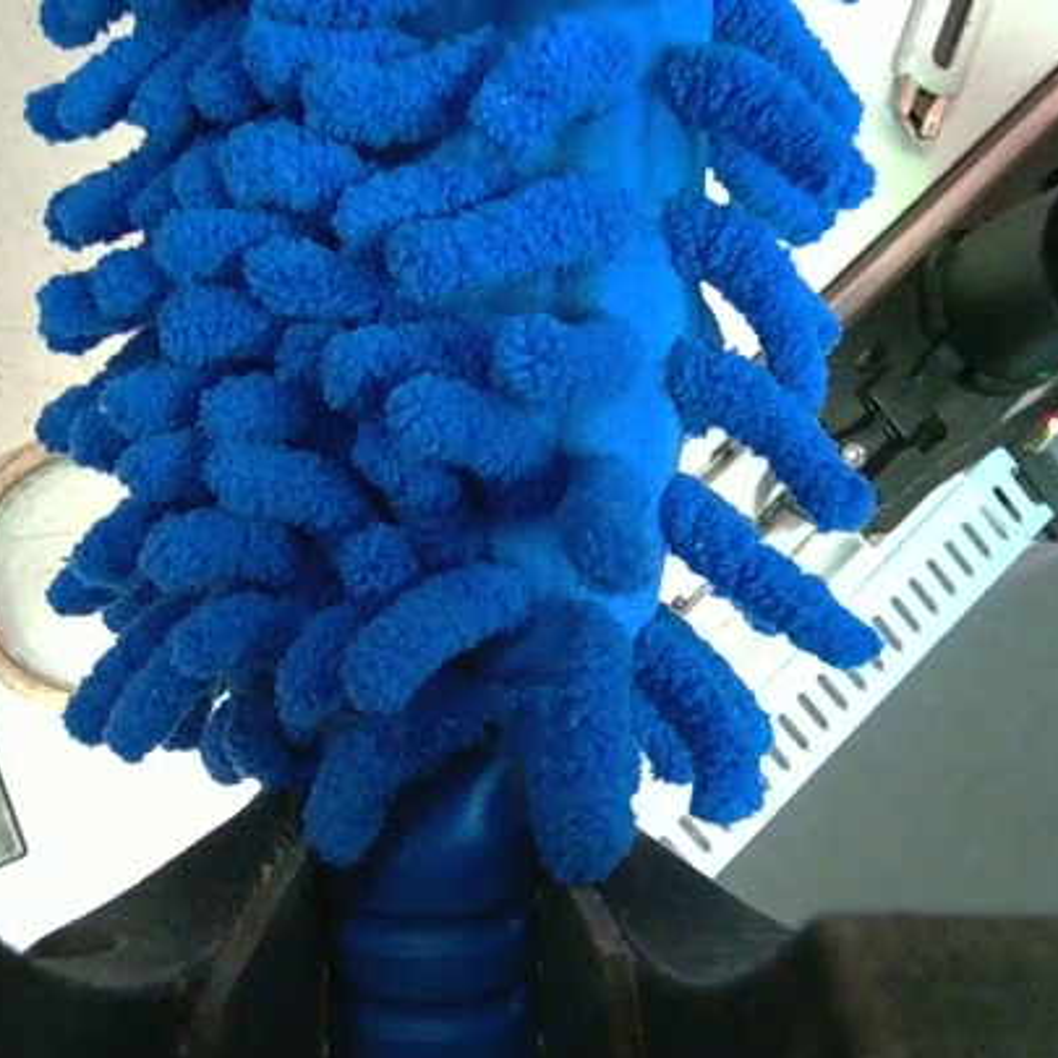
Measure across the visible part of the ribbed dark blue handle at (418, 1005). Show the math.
Physical span ≈ 2.0 cm
Opposite edges: (333, 1005), (531, 1005)
Span in pixels = 531 − 333 = 198 px
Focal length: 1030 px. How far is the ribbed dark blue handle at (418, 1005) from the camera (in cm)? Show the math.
Depth = focal length × physical span / span in pixels = 1030 × 2.0 / 198 = 10.4 cm
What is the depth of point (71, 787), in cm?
33.8
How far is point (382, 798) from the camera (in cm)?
9.9
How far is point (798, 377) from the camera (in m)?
0.10
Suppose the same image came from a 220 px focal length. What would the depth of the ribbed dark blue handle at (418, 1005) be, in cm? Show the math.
Depth = focal length × physical span / span in pixels = 220 × 2.0 / 198 = 2.2 cm
